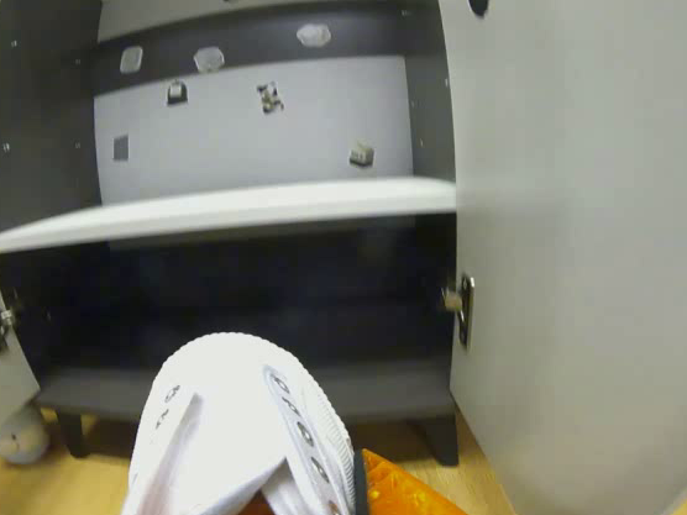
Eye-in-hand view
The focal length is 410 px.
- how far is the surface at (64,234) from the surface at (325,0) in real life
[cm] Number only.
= 51
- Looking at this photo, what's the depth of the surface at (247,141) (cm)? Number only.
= 55
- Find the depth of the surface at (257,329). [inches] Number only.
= 19
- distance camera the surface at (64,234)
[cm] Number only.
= 30
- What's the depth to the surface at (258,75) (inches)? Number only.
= 20
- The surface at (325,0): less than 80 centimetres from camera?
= yep
